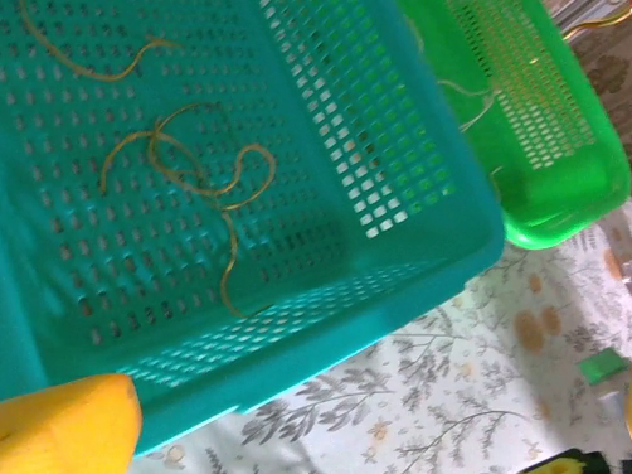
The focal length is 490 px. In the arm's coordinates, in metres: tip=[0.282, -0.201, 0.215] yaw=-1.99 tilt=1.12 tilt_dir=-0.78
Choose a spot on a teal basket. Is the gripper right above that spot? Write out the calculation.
Teal basket: at (380, 202)
Where the gripper would land: (133, 465)
Offset right in the picture ≈ 0.116 m
Offset up in the picture ≈ 0.168 m
Picture right, in the arm's axes = (cos(yaw), sin(yaw)) = (cos(-1.99), sin(-1.99)) = (-0.407, -0.913)
Picture up, in the arm's axes = (-sin(yaw), cos(yaw)) = (0.913, -0.407)
Move = offset right · picture right + offset up · picture up = 0.116 · (-0.407, -0.913) + 0.168 · (0.913, -0.407) = (0.106, -0.174) m
Target = tip + move = (0.282, -0.201) + (0.106, -0.174) = (0.388, -0.375) m
Length of the move = √(0.106² + (-0.174)²) = 0.204 m
Lined up (within 0.02 m)? 0.204 ≥ 0.02, so no
